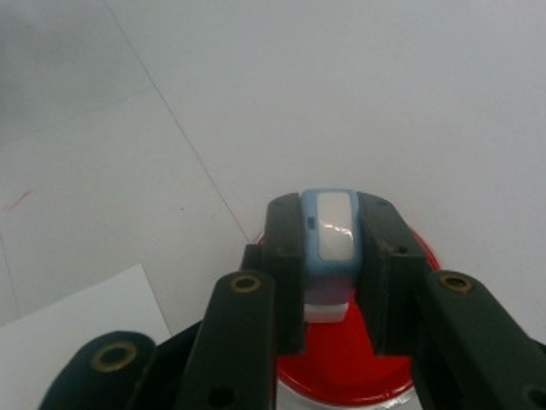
**Looking at this photo, is the pale blue block seen at [331, 231] farther from the camera than pixel [422, 159]?**
Nope

**what is distance between the pale blue block seen at [331, 231] and pixel [540, 304]**
0.113 m

**Between pixel [243, 164] and pixel [94, 35], which is further from where the shot was taken?**
Pixel [94, 35]

